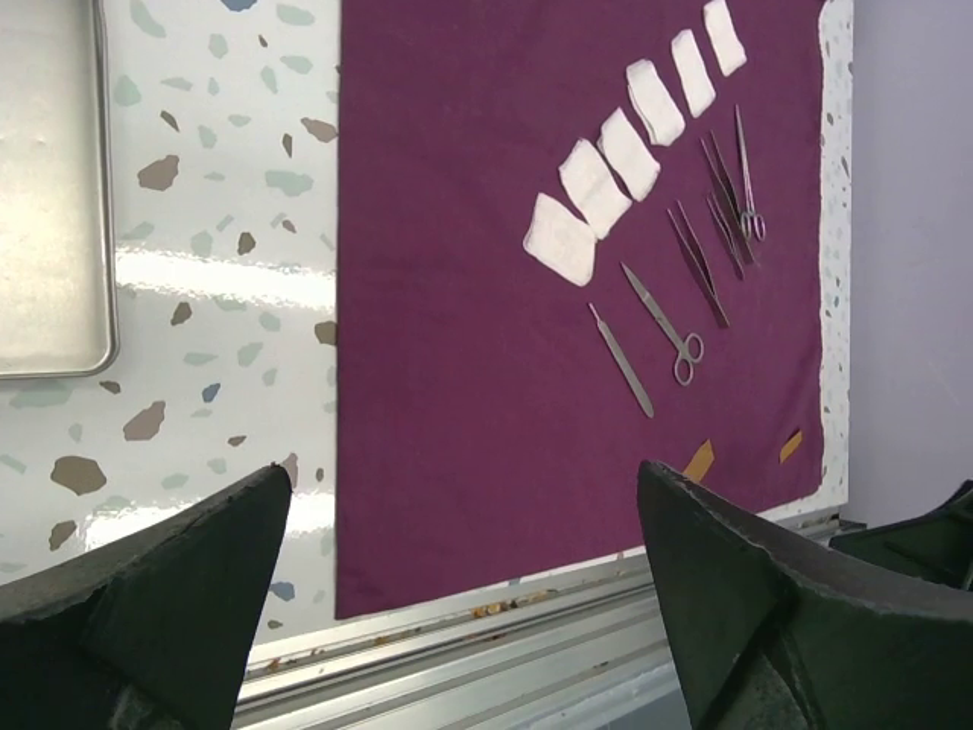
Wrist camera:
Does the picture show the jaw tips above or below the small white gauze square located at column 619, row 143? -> In the picture, the jaw tips are below the small white gauze square located at column 619, row 143.
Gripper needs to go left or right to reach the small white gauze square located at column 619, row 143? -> To grasp the small white gauze square located at column 619, row 143, the jaws have to slide right.
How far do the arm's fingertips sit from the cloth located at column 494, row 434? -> The cloth located at column 494, row 434 sits 25.7 cm from the gripper's fingertips.
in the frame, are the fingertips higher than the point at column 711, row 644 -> Yes.
